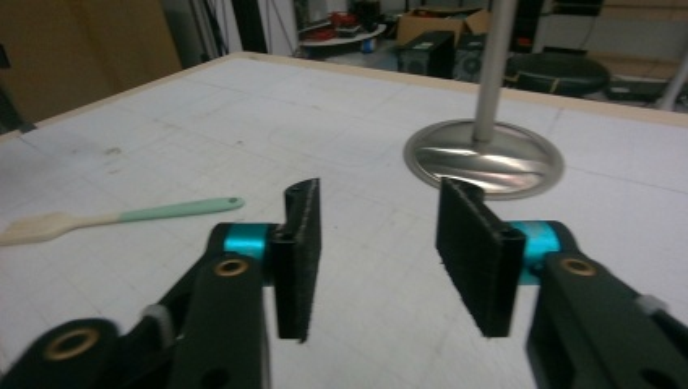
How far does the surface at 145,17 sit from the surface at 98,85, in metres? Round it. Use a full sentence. The straight-line distance between the surface at 98,85 and the surface at 145,17 is 0.4 m.
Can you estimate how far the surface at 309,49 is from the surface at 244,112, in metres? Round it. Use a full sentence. The real-world distance between the surface at 244,112 and the surface at 309,49 is approximately 2.7 m.
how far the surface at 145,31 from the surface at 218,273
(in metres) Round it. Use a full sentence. The surface at 145,31 and the surface at 218,273 are 2.1 m apart.
